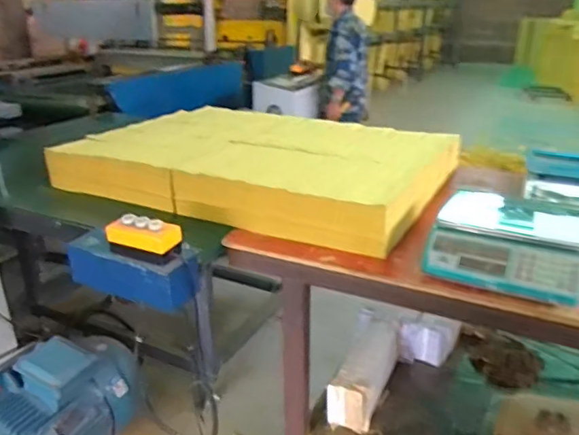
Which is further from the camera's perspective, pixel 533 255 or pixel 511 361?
pixel 511 361

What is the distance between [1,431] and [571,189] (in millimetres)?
1594

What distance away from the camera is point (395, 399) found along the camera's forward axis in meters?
1.533

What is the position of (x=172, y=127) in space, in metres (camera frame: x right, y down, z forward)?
(-0.390, -0.301, 1.736)

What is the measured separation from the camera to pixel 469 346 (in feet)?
5.497

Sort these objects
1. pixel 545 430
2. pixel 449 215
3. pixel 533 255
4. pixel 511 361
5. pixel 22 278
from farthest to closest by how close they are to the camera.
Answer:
pixel 22 278 > pixel 511 361 > pixel 545 430 > pixel 449 215 > pixel 533 255

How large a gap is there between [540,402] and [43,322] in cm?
202.9

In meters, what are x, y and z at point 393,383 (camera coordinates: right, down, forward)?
(0.330, 0.528, 1.649)

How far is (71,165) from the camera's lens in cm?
144.8

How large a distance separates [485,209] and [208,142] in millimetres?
847

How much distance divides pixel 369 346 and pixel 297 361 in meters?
0.319

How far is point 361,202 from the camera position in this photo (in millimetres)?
1107

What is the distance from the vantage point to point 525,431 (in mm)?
1187

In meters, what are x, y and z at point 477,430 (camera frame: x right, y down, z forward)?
(0.502, 0.569, 1.386)

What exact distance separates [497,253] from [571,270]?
0.130 m

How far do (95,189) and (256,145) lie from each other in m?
0.484

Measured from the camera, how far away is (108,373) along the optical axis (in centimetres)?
145.3

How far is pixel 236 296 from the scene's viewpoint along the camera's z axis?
6.242ft

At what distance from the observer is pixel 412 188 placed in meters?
1.309

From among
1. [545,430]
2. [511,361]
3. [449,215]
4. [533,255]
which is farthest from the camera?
[511,361]

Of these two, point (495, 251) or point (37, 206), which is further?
point (37, 206)

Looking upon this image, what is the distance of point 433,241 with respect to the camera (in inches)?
42.06

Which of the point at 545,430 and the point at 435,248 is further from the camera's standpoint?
the point at 545,430
